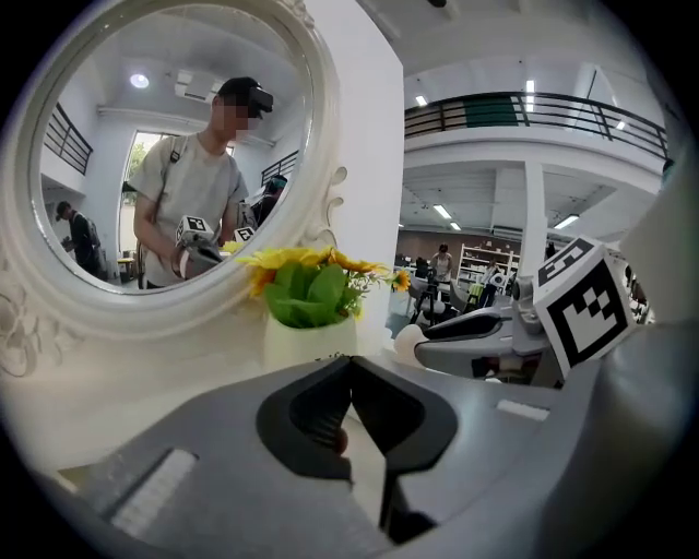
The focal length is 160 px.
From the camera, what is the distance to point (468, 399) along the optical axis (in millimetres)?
47

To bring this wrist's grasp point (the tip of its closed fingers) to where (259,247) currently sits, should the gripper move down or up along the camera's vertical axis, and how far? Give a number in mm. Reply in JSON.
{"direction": "up", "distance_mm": 95}

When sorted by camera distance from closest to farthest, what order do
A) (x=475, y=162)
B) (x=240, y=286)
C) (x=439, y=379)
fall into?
(x=439, y=379), (x=240, y=286), (x=475, y=162)

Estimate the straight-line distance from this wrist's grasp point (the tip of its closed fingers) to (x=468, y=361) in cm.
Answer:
10.5

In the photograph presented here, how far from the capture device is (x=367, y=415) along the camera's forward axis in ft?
0.268

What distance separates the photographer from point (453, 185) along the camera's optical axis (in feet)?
8.970

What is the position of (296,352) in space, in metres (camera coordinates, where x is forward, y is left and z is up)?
(0.159, 0.054, -0.079)

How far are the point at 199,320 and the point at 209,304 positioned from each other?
0.083 feet

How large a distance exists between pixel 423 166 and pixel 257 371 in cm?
300.0

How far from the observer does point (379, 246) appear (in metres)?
0.495

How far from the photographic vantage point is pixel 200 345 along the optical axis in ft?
0.562

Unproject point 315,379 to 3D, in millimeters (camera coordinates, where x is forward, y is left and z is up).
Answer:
(70, 16, -49)

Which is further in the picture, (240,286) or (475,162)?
(475,162)

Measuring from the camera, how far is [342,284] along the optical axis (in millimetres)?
161

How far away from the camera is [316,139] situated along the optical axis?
0.238m

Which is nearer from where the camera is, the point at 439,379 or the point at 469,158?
the point at 439,379

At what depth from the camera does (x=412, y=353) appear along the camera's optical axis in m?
0.163

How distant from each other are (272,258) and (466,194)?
4.328m

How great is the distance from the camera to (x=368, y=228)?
424mm

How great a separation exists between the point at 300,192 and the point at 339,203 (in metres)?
0.091

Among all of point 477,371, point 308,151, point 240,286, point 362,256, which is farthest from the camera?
point 362,256

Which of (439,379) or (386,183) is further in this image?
(386,183)

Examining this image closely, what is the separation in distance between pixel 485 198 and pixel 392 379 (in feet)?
14.759

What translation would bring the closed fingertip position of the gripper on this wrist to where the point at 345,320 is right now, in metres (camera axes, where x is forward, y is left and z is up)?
(0.083, 0.011, 0.001)

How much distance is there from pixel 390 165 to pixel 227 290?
56.9 centimetres

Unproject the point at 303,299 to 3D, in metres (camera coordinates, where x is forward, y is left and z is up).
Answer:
(0.176, 0.049, -0.025)

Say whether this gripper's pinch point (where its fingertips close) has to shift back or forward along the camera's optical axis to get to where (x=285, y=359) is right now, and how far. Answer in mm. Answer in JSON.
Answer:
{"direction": "forward", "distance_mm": 51}
